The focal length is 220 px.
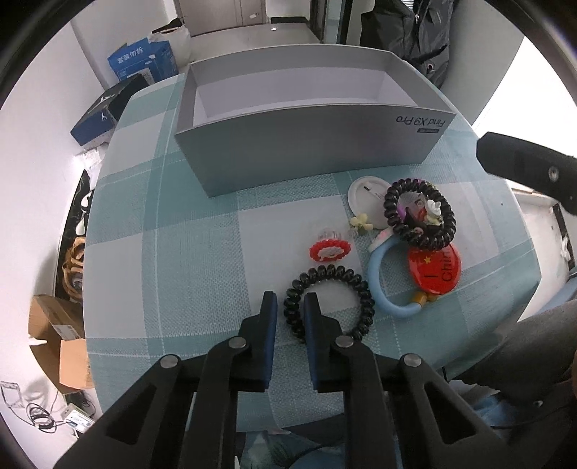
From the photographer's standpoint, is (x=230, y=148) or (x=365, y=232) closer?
(x=230, y=148)

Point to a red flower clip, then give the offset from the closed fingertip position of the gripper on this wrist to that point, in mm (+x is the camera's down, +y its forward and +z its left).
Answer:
(329, 250), offset (-32, -4, -24)

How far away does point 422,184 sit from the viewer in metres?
0.127

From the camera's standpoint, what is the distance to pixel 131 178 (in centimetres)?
15.5

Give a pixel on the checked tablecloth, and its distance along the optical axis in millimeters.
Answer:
(187, 253), 135 millimeters

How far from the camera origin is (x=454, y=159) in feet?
0.543

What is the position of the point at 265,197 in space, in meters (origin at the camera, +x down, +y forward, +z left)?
(-0.033, 0.148, 0.015)

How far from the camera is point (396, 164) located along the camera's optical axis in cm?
15.9

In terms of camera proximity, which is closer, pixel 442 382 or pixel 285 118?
pixel 442 382

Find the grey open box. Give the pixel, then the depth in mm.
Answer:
[306, 155], 130 mm

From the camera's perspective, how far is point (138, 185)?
15.2 centimetres

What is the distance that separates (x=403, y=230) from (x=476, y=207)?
11.6cm

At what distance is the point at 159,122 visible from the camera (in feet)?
0.584

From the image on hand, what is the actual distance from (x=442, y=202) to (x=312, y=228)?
0.091m

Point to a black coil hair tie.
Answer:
[335,289]

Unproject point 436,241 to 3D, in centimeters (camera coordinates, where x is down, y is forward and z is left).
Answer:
(-0.3, 11.0, -8.6)

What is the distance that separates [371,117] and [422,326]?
13.4 centimetres

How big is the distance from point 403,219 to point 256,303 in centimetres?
10.1

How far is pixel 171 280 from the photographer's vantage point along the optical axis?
12.8 cm

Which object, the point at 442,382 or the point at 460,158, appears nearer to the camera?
the point at 442,382

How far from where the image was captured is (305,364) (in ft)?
0.375

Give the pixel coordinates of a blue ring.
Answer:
(378,285)

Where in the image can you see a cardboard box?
(54, 336)
